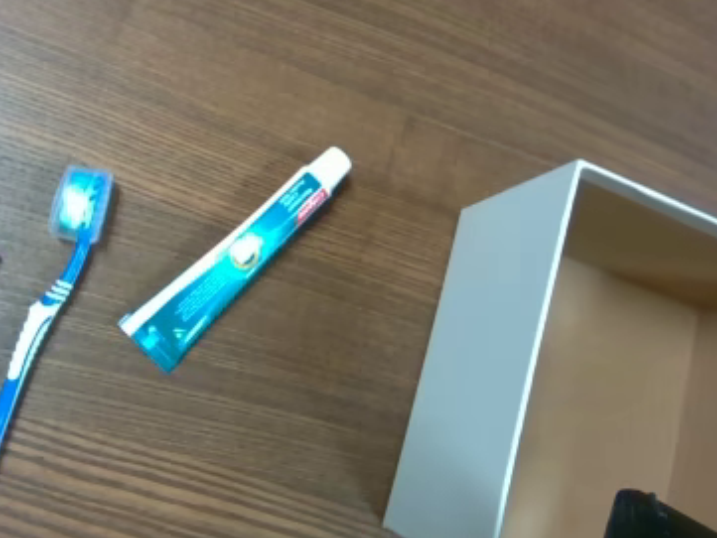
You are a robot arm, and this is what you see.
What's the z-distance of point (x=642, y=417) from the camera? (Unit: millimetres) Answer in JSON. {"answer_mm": 410}
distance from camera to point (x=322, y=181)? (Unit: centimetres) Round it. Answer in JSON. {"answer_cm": 33}
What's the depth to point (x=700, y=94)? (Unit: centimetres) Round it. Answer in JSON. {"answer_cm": 47}
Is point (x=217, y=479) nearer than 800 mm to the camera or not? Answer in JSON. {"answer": true}
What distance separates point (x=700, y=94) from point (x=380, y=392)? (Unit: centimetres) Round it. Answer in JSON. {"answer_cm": 31}
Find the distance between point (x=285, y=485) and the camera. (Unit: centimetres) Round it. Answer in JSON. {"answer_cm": 33}
